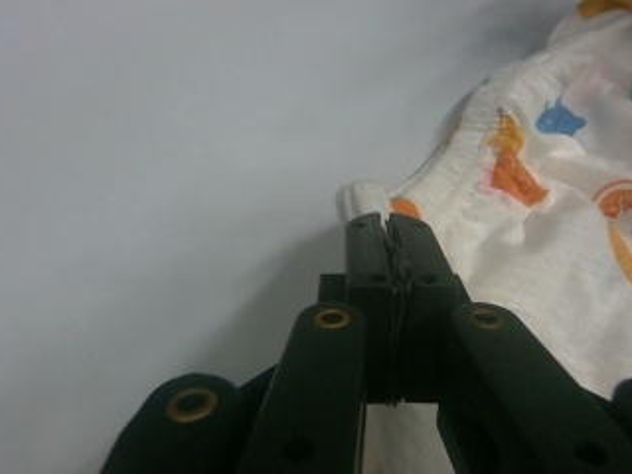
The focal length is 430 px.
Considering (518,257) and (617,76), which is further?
(617,76)

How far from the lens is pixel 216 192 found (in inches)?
6.24

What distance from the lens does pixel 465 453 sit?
6.8 cm

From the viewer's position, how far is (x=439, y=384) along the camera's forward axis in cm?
7.7

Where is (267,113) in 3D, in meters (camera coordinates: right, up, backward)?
(-0.020, 0.052, -0.181)

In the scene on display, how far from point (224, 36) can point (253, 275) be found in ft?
0.413

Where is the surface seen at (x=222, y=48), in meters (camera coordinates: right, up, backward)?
(-0.043, 0.088, -0.200)

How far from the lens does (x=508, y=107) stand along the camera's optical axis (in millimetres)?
176

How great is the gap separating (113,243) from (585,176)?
0.185 meters

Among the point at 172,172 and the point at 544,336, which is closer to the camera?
the point at 544,336

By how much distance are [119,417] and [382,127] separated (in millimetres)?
143

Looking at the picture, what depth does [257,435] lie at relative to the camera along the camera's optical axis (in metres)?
0.052

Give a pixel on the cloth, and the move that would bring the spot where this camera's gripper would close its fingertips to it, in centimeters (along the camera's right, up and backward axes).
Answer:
(557, 198), offset (8.0, 2.2, -5.4)

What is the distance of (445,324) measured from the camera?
0.245 feet

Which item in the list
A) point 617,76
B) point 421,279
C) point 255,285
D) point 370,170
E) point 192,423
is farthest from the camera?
point 617,76

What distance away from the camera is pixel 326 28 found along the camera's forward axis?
8.41 inches

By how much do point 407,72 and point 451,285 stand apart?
15.3cm

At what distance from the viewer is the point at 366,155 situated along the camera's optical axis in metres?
0.175
